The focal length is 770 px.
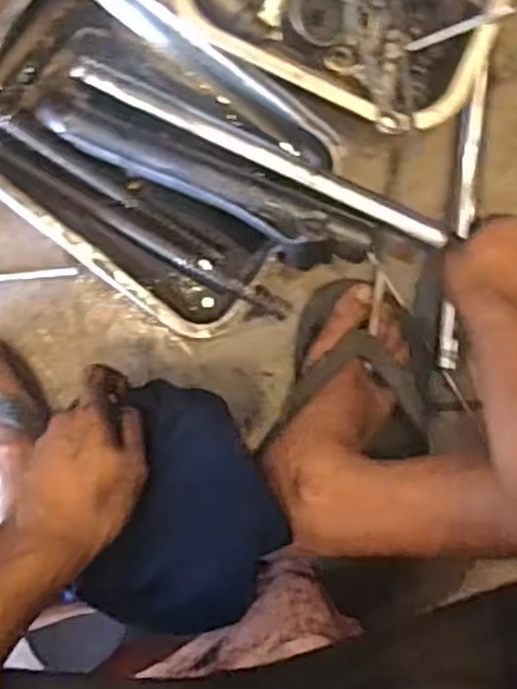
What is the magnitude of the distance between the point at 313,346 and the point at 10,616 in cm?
32.0

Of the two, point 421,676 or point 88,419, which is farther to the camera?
point 88,419

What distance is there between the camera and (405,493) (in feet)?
1.831

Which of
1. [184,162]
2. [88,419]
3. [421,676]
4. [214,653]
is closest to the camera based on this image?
[421,676]

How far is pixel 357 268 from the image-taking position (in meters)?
0.696

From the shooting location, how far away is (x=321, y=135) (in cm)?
64.8

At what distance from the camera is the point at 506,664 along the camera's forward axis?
416mm

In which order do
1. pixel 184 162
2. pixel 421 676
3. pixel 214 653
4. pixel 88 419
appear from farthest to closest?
pixel 184 162 > pixel 214 653 > pixel 88 419 > pixel 421 676

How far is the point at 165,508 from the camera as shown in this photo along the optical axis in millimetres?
535

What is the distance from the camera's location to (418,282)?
0.701 metres

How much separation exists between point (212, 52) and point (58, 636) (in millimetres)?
495

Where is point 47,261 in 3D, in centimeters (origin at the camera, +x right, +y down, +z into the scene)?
(-18.1, -7.2, 64.8)

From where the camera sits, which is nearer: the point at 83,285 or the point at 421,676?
the point at 421,676

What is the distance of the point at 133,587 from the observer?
54.7 centimetres

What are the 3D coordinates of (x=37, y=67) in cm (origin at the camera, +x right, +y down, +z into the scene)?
(-19.3, -24.3, 64.6)

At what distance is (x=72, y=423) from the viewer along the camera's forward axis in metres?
0.505

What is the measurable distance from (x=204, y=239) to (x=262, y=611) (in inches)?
12.06

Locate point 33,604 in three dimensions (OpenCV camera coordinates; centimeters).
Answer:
(-12.9, 14.6, 44.9)

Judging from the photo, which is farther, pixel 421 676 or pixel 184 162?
pixel 184 162

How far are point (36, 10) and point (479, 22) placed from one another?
0.376 metres

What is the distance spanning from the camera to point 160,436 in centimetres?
53.2

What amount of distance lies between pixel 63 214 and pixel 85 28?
17.2 cm

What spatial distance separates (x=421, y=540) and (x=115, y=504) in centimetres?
21.3
